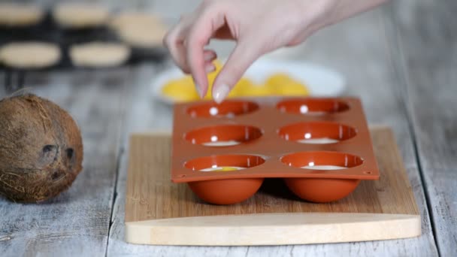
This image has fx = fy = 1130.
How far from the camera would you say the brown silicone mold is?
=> About 98.9 cm.
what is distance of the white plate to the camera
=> About 134.2 cm.
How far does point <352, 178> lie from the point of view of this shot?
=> About 93.0 cm.
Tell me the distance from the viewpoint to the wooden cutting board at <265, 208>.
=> About 96.1 cm.
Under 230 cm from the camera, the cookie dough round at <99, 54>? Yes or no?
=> Yes.
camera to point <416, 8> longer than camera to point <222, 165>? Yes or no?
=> Yes.
